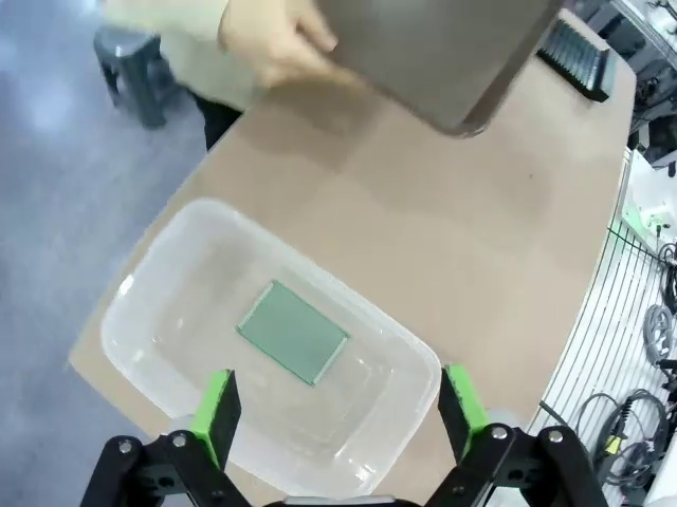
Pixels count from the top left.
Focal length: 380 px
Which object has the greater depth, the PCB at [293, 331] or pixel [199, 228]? The PCB at [293, 331]
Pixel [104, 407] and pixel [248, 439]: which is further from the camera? Pixel [104, 407]
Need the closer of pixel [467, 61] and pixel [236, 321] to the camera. Pixel [467, 61]
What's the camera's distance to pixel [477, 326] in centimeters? Approximately 50 cm
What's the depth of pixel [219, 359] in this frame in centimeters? Approximately 44 cm
